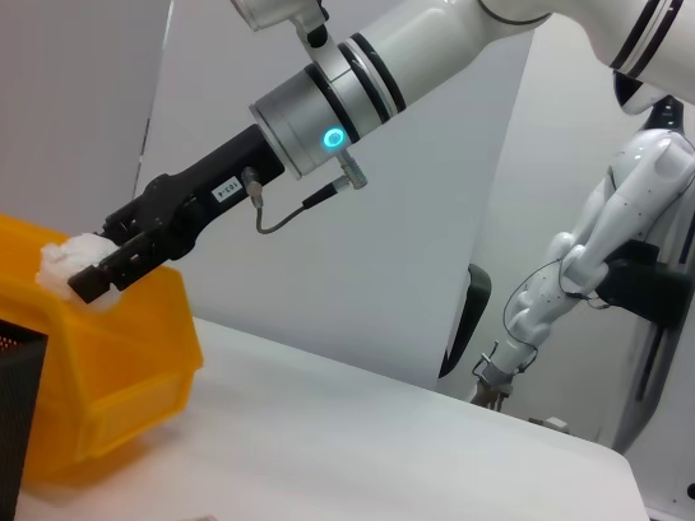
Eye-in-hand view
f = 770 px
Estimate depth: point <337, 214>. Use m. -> 0.882 m
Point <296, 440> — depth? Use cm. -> 62.7 cm
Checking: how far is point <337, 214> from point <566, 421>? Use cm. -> 193.0 cm
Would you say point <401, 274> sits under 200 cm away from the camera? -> yes
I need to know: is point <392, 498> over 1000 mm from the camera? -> no
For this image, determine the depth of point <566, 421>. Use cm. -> 257.8 cm
